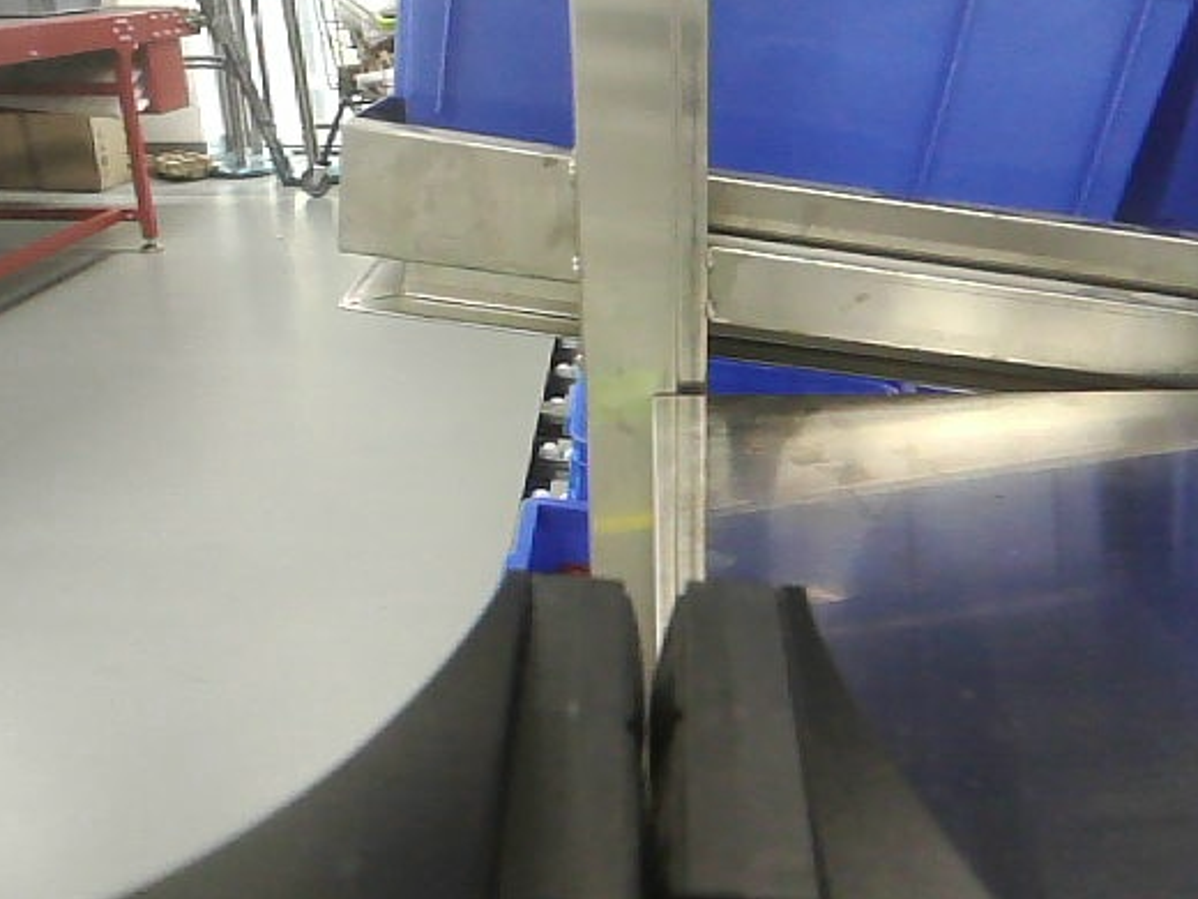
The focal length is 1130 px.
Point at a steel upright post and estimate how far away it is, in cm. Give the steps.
Pixel: (641, 229)
Opposite edges: (581, 286), (706, 286)
Size in the image = 706 - 581 = 125 px
Actual size: about 5.9 cm
Distance from the camera = focal length * actual size / size in the image = 1130 * 5.9 / 125 = 53.3 cm
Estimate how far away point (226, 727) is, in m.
1.637
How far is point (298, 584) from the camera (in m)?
2.003
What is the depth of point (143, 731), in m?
1.630
